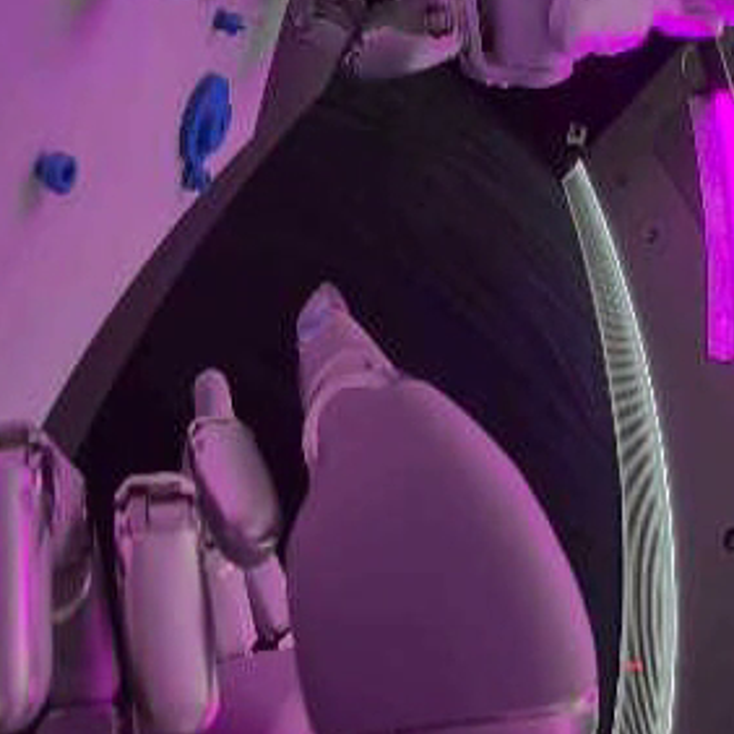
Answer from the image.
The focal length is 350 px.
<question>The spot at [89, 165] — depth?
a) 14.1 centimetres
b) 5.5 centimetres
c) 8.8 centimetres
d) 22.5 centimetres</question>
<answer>a</answer>
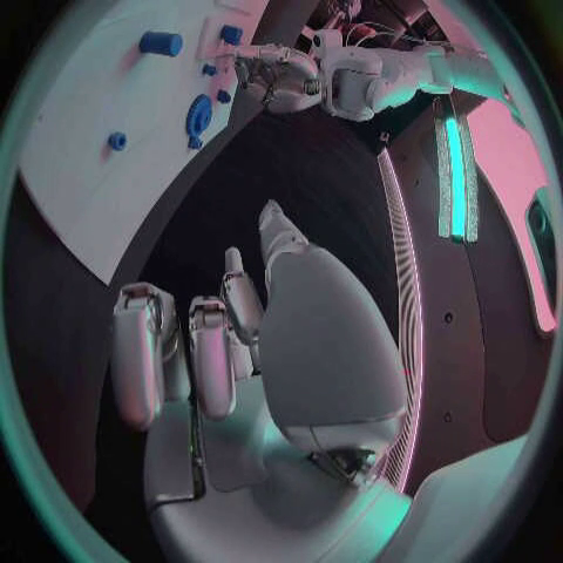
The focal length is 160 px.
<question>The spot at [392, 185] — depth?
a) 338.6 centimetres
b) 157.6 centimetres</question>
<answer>b</answer>
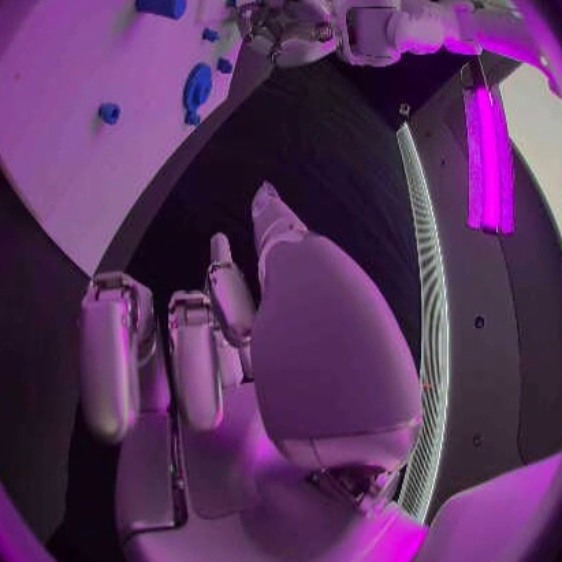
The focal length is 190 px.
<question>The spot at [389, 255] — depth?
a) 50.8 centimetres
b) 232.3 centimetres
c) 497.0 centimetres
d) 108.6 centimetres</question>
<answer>d</answer>
